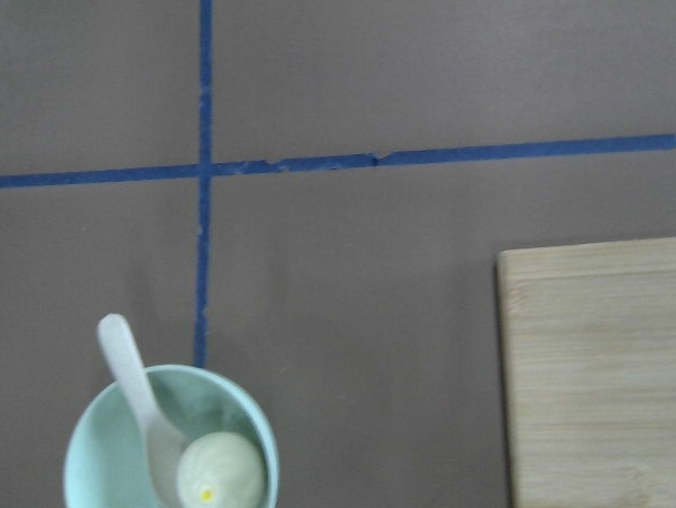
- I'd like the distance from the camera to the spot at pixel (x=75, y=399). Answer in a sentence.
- The spot at pixel (x=75, y=399) lies at roughly 388 millimeters from the camera.
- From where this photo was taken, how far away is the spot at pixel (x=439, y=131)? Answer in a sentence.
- The distance between the camera and the spot at pixel (x=439, y=131) comes out to 358 millimeters.
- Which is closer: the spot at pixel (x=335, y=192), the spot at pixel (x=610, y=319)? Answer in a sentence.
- Between the spot at pixel (x=335, y=192) and the spot at pixel (x=610, y=319), the lens is nearest to the spot at pixel (x=610, y=319).
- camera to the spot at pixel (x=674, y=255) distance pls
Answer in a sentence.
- The distance between the lens and the spot at pixel (x=674, y=255) is 311 millimeters.
